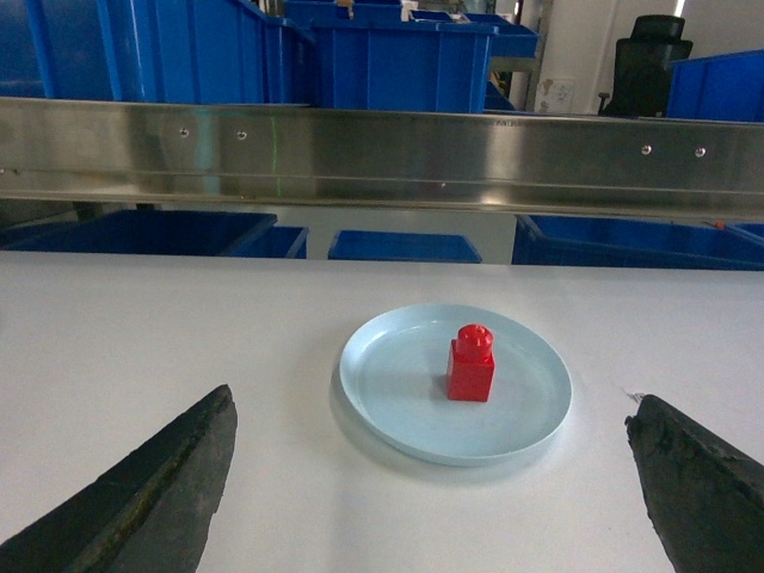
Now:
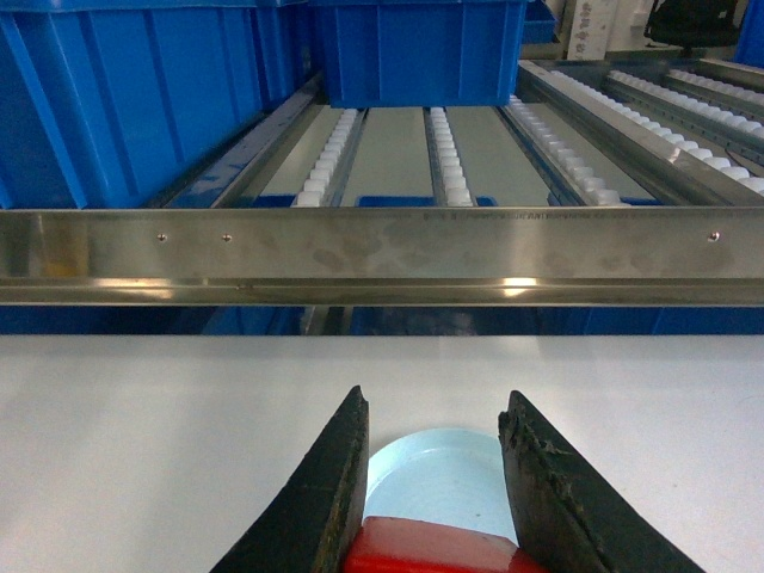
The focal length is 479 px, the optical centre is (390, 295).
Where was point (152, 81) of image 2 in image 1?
[183, 30]
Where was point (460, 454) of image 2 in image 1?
[441, 327]
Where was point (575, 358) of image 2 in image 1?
[541, 278]
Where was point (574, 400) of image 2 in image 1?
[541, 301]
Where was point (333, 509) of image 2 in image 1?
on the gripper
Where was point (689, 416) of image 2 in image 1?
[641, 312]
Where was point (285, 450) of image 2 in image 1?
[281, 325]
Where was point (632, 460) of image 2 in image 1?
[593, 335]
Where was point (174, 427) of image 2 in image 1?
[177, 311]
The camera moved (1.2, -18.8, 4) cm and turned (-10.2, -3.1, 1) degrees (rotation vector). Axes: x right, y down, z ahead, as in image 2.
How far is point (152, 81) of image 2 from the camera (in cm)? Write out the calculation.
In image 1: (183, 30)
Lens distortion: small
Corrected for the turn = (183, 30) rotated by (10.2, 3.1, -1) degrees = (184, -83)
Shift in y = -83 - 81 = -164 px
Pixels from centre = -83 - 295 = -378 px
Depth = (focal length × move down - pixels from centre × move ahead) / shift = (479 × (-18.8) - (-378) × 4) / (-164) = (-9005.2 - (-1512)) / (-164) = -7493.2 / (-164) = 45.7 cm
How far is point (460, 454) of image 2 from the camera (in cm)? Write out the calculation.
In image 1: (441, 327)
Lens distortion: small
Corrected for the turn = (441, 327) rotated by (10.2, 3.1, -1) degrees = (468, 240)
Shift in y = 240 - 454 = -214 px
Pixels from centre = 240 - 295 = -55 px
Depth = (focal length × move down - pixels from centre × move ahead) / shift = (479 × (-18.8) - (-55) × 4) / (-214) = (-9005.2 - (-220)) / (-214) = -8785.2 / (-214) = 41.1 cm
